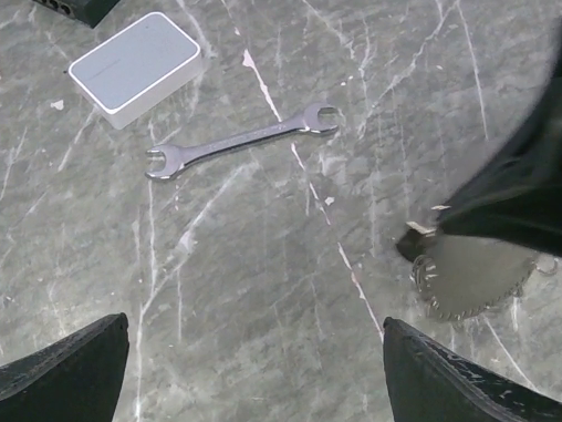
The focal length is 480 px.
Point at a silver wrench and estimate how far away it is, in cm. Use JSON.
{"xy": [305, 122], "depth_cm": 41.8}
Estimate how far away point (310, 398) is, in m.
0.340
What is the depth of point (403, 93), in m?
0.433
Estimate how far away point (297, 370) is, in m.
0.347
